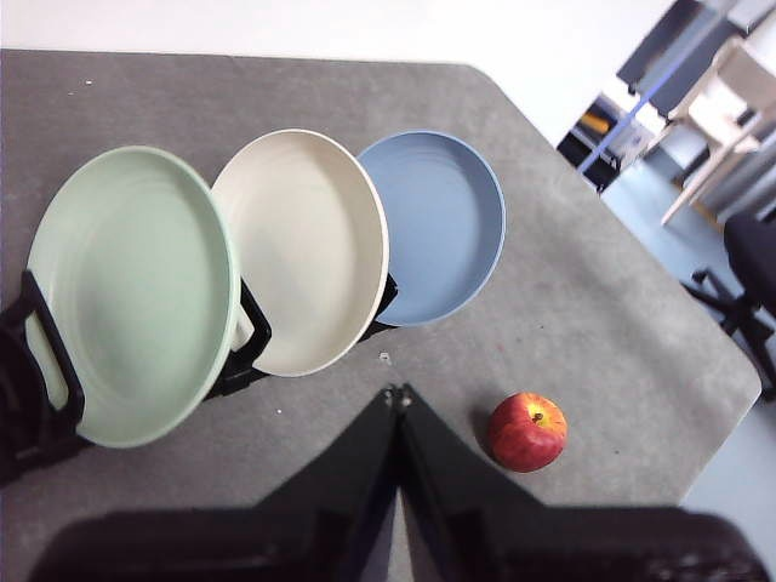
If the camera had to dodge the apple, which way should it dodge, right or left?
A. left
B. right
A
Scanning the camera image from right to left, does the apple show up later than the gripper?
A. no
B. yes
A
